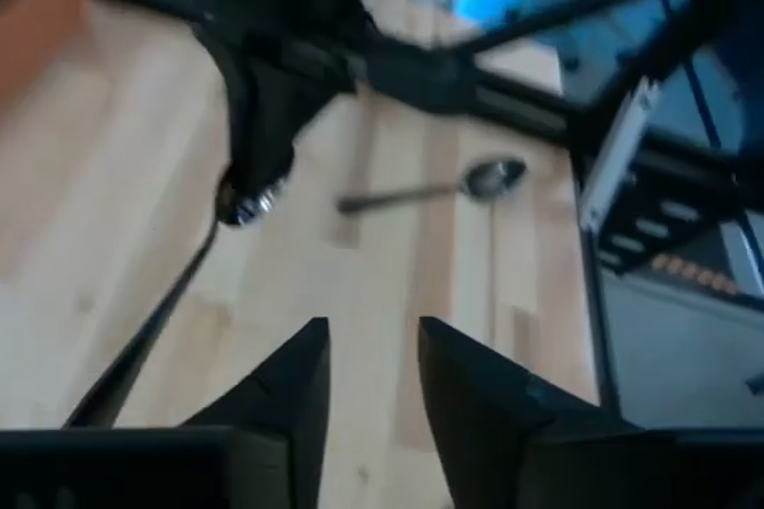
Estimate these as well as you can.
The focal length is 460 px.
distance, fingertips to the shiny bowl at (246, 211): 16 cm.
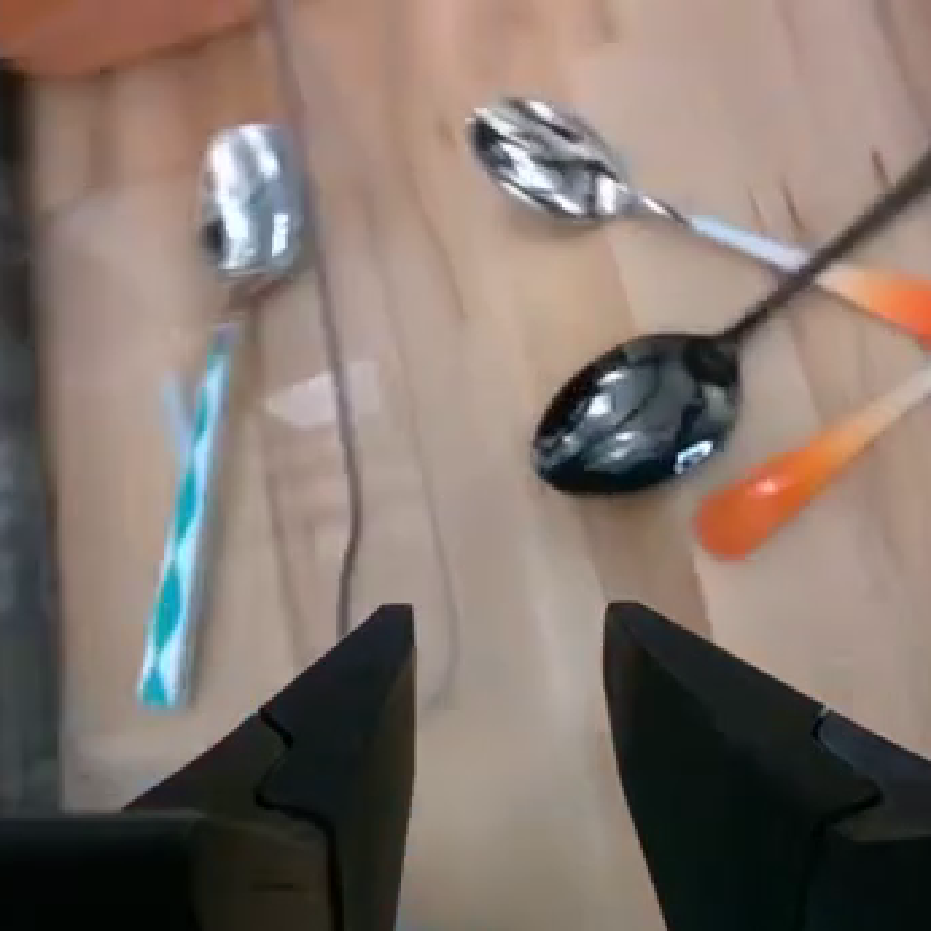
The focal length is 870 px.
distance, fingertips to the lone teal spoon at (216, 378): 22 cm.
